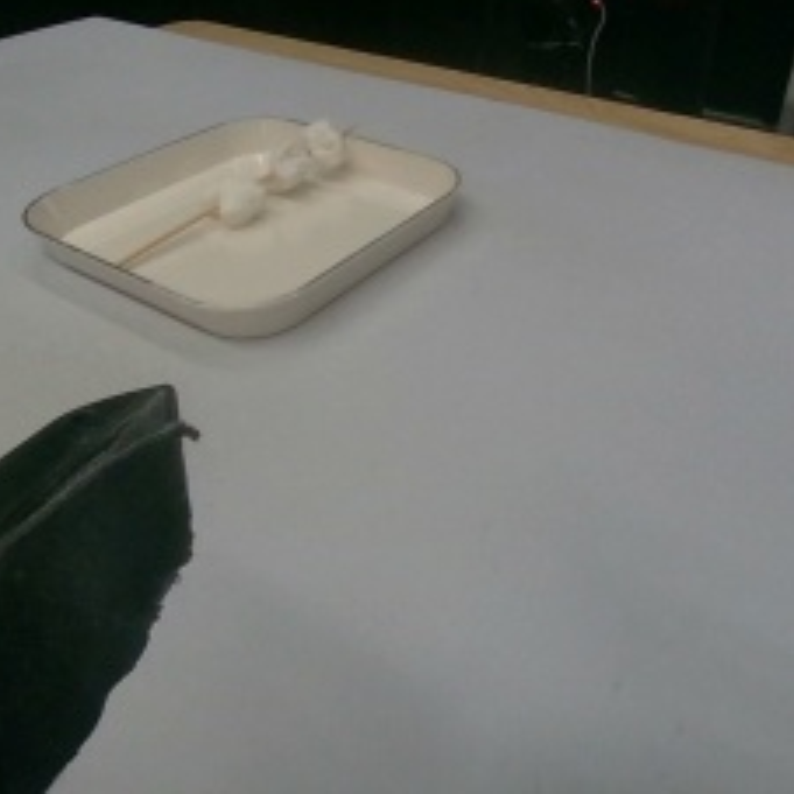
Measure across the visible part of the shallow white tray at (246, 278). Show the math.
Physical size ≈ 15.5 cm
Opposite edges: (109, 282), (429, 157)
Size in pixels = √((429 - 109)² + (282 - 157)²) = 344 px
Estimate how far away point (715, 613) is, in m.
0.192
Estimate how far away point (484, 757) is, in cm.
16.5
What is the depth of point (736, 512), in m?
0.218
